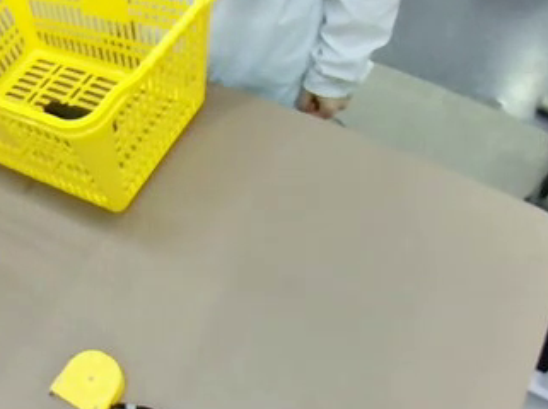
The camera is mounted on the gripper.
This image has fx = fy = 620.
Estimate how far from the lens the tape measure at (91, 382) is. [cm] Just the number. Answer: 53.6
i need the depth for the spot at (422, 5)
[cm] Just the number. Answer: 228.8
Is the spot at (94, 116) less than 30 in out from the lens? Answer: Yes.
